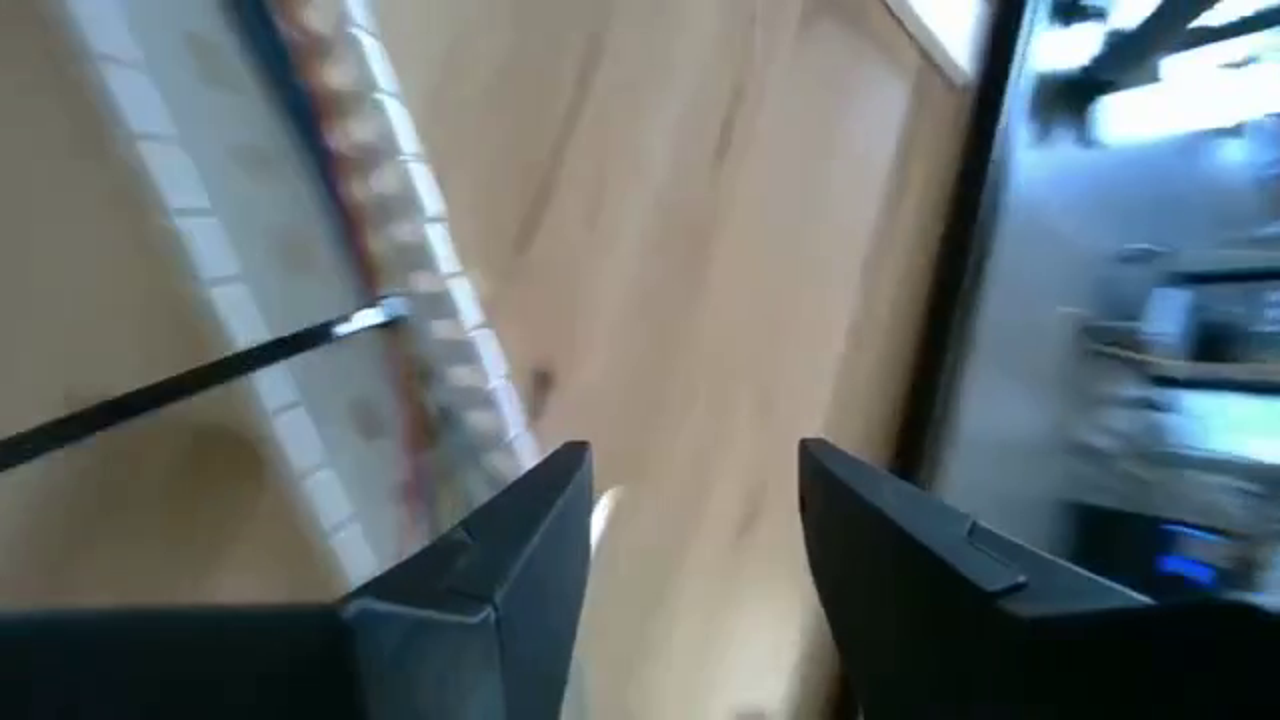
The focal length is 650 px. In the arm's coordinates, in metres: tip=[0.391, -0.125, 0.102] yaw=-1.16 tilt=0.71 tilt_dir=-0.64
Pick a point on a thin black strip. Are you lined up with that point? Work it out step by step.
Thin black strip: pixel (83, 423)
Where the gripper would land, going straight down: (453, 412)
Gap right in the image ≈ -0.089 m
Gap up in the image ≈ 0.003 m
Image right, in the arm's axes = (cos(yaw), sin(yaw)) = (cos(-1.16), sin(-1.16)) = (0.399, -0.917)
Image up, in the arm's axes = (-sin(yaw), cos(yaw)) = (0.917, 0.399)
Move = gap right × image right + gap up × image up = -0.089 × (0.399, -0.917) + 0.003 × (0.917, 0.399) = (-0.033, 0.083) m
Target = tip + move = (0.391, -0.125) + (-0.033, 0.083) = (0.358, -0.042) m
Length of the move = √((-0.033)² + 0.083²) = 0.089 m
Lined up (within 0.02 m)? 0.089 ≥ 0.02, so no
